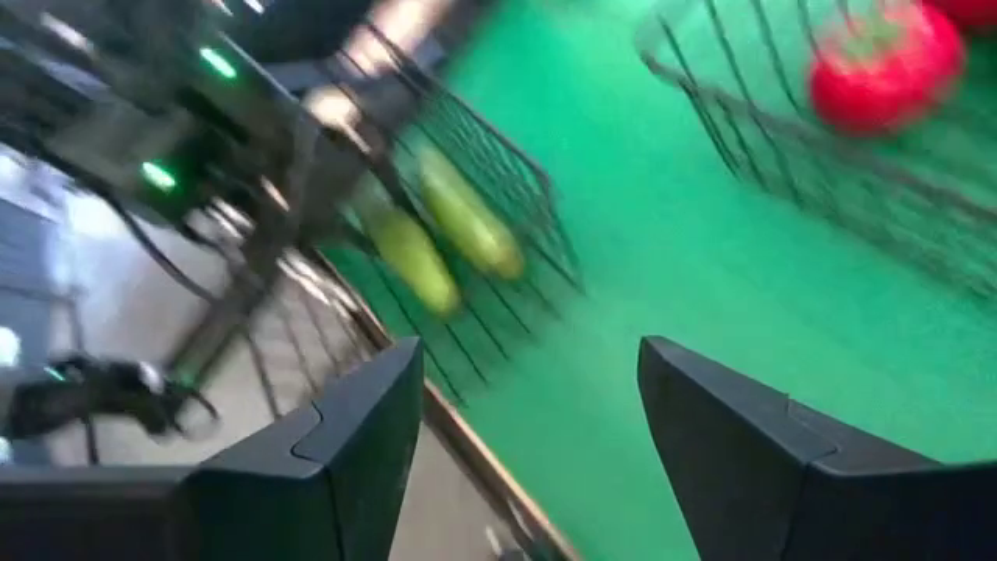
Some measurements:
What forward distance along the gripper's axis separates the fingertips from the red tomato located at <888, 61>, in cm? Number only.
19

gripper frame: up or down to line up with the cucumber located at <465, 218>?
down

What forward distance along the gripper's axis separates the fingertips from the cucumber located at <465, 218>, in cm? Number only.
32

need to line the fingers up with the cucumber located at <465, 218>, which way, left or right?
left

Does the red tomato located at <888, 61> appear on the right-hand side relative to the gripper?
Yes.

